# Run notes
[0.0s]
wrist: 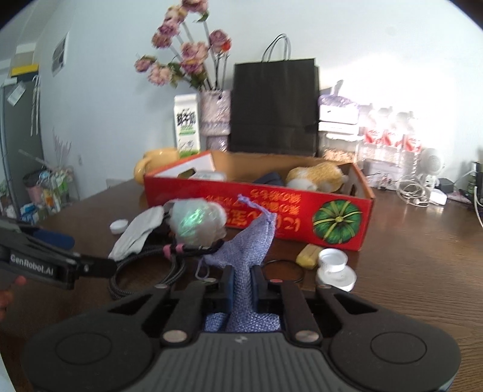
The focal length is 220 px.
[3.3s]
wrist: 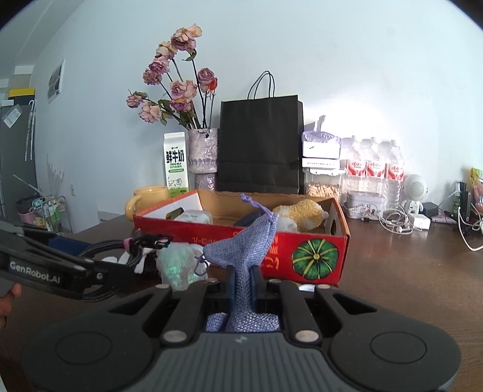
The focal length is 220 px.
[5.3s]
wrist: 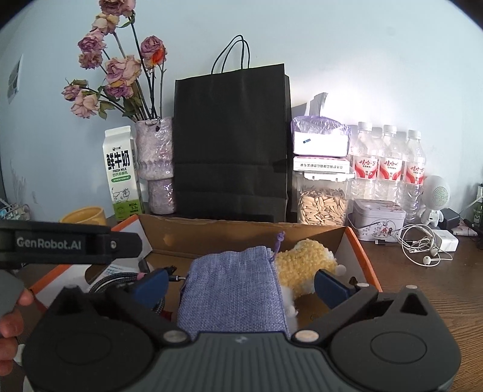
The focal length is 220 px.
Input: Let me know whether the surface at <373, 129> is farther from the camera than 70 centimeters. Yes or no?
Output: No.
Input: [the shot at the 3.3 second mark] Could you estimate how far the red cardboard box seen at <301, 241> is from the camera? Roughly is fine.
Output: 27 centimeters.
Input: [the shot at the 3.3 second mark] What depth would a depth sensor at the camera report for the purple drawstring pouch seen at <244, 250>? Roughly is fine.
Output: 16 centimeters.
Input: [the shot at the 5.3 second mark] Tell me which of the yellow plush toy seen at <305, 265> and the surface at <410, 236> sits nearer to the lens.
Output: The yellow plush toy seen at <305, 265>.
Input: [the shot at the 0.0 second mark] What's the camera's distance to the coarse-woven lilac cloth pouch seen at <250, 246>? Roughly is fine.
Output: 16 centimeters.
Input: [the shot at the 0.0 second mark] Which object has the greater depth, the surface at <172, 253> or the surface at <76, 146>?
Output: The surface at <76, 146>.
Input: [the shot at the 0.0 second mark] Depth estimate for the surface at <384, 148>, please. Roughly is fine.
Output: 53 centimeters.
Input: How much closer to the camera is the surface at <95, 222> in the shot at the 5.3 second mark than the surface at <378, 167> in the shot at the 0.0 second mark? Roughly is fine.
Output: 15 centimeters.
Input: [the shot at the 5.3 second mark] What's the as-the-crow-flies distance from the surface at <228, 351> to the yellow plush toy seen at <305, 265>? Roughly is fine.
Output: 18 centimeters.
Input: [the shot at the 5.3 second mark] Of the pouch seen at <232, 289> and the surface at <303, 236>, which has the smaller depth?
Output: The pouch seen at <232, 289>.
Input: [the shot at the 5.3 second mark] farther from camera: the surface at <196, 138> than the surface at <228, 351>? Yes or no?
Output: Yes.
